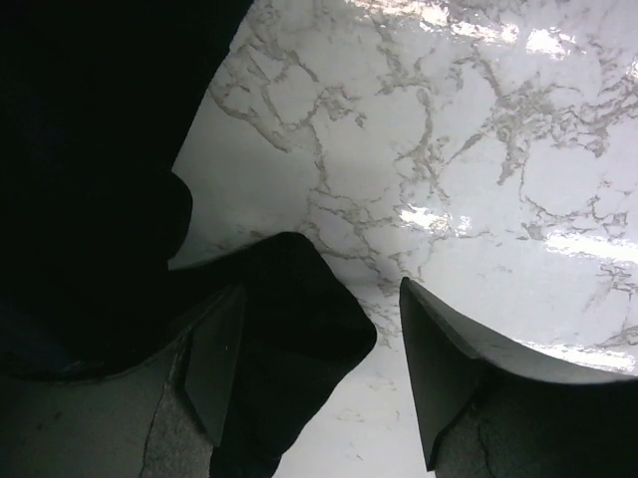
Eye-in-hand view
The point at [155, 141] and the point at [239, 365]: which is further from the camera?
Options: the point at [239, 365] | the point at [155, 141]
the point at [239, 365]
Estimate how far the point at [111, 424] lies from the point at [239, 365] in the physical scene.
Options: 15.6 inches | 31.3 inches | 7.8 inches | 3.9 inches
3.9 inches
What distance separates the point at [111, 424] from the camera?
Options: 4.5 inches | 2.3 inches
2.3 inches
Measure the straight-line distance from the point at [213, 375] to the point at [470, 218].
Options: 4.1 inches | 2.9 inches
4.1 inches
Can you tell how far the point at [488, 49] is from the camera?
Options: 3.2 inches | 4.7 inches
4.7 inches
What's the range from the camera to the point at [213, 375]?
Options: 4.3 inches | 0.4 inches | 2.0 inches | 0.9 inches
4.3 inches
